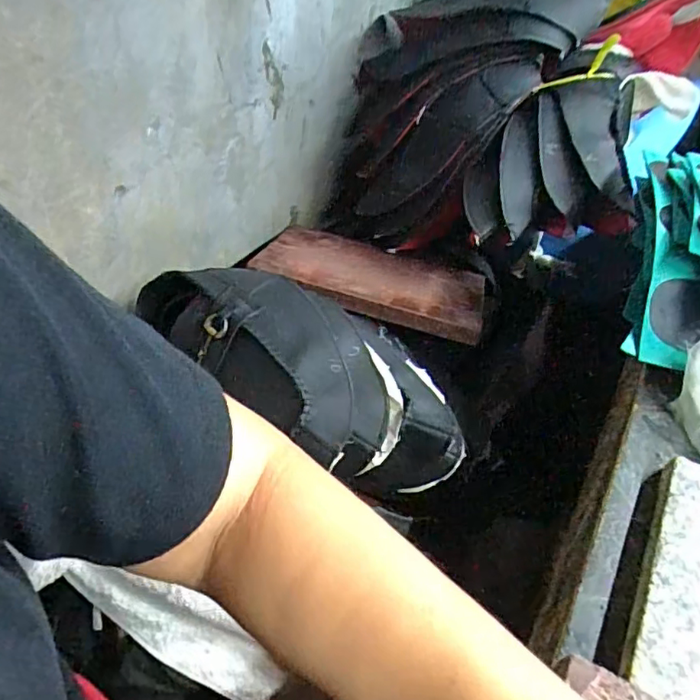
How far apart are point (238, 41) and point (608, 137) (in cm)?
41.6

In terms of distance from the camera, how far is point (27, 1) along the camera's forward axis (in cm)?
38.0

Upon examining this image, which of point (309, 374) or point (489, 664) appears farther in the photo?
point (309, 374)

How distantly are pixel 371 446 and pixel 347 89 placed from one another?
50.2 centimetres

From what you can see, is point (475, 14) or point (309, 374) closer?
point (309, 374)

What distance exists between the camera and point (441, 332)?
2.109ft

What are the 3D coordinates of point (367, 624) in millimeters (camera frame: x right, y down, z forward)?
(7, 111, 231)

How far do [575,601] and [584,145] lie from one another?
49.1 centimetres

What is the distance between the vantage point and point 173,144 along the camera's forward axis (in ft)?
1.85

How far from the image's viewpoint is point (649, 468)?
400mm

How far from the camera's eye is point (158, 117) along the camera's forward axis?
0.53 meters

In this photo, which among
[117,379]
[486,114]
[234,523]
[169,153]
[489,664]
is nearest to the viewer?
[117,379]

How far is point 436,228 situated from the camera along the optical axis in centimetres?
73.8

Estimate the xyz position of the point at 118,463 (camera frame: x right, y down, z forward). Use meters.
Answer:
(-0.079, 0.039, 0.194)

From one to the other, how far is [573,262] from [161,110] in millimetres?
591

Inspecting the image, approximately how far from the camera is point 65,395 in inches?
6.98

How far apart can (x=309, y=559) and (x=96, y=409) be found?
0.11 meters

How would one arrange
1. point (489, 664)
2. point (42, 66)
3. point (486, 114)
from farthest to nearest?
1. point (486, 114)
2. point (42, 66)
3. point (489, 664)

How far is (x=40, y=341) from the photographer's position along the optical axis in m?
0.17

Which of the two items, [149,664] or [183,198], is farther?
[183,198]

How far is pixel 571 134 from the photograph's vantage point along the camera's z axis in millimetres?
629

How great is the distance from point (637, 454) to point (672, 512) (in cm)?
5.6

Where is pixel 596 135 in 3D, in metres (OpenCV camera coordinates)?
(0.275, -0.239, 0.638)
